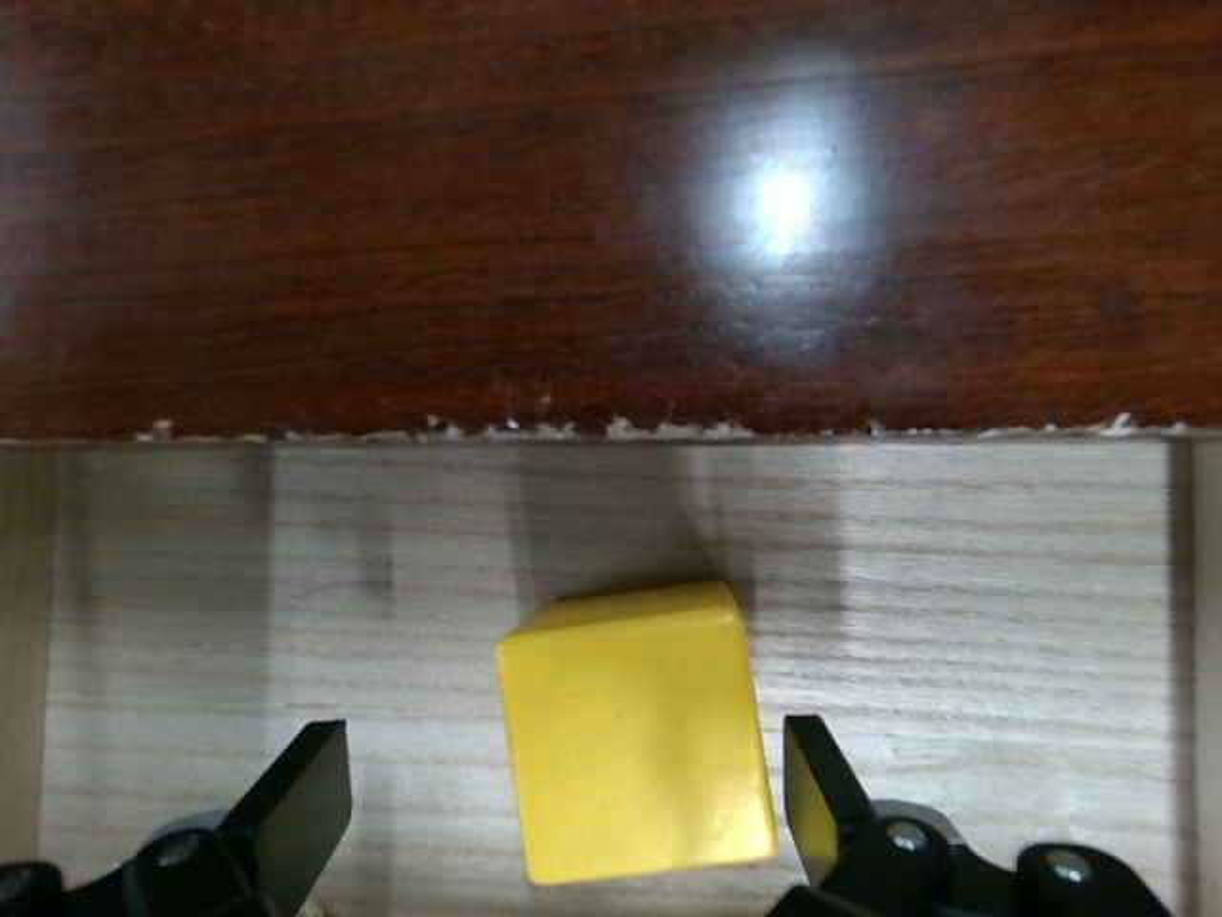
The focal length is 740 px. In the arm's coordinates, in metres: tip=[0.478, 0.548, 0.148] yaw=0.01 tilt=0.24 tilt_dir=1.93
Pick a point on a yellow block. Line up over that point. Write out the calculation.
Yellow block: at (636, 730)
Spot straight below the gripper: (567, 730)
Error right in the image: about 0.016 m
Error up in the image: about 0.005 m
Image right, in the arm's axes = (cos(yaw), sin(yaw)) = (cos(0.01), sin(0.01)) = (1.000, 0.010)
Image up, in the arm's axes = (-sin(yaw), cos(yaw)) = (-0.010, 1.000)
Move = error right * image right + error up * image up = 0.016 * (1.000, 0.010) + 0.005 * (-0.010, 1.000) = (0.016, 0.005) m
New position = tip + move = (0.478, 0.548) + (0.016, 0.005) = (0.494, 0.553) m
Distance to move = sqrt(0.016^2 + 0.005^2) = 0.017 m
Already lined up (within 0.02 m)? 0.017 < 0.02, so yes
